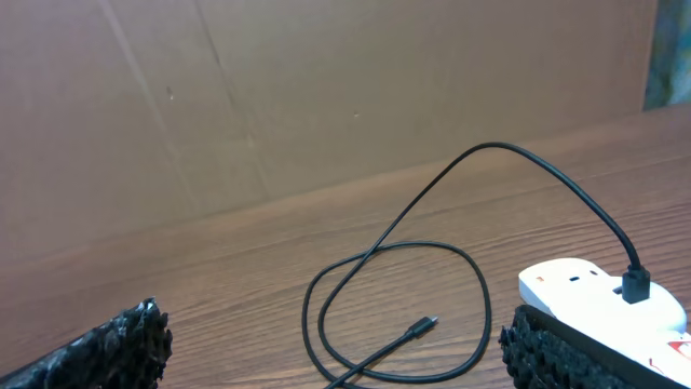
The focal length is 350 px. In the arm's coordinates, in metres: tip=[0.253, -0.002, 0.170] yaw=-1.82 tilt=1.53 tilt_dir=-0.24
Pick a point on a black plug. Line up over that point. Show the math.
Black plug: pixel (634, 283)
Spot straight below the gripper: below the image
Error right in the image ≈ 0.152 m
Error up in the image ≈ 0.093 m
Image right, in the arm's axes = (cos(yaw), sin(yaw)) = (cos(-1.82), sin(-1.82)) = (-0.247, -0.969)
Image up, in the arm's axes = (-sin(yaw), cos(yaw)) = (0.969, -0.247)
Move = error right × image right + error up × image up = 0.152 × (-0.247, -0.969) + 0.093 × (0.969, -0.247) = (0.053, -0.170) m
Goal = tip + move = (0.253, -0.002) + (0.053, -0.170) = (0.306, -0.172) m
Distance to move = √(0.053² + (-0.170)²) = 0.178 m
Lined up already (within 0.02 m)? 0.178 ≥ 0.02, so no
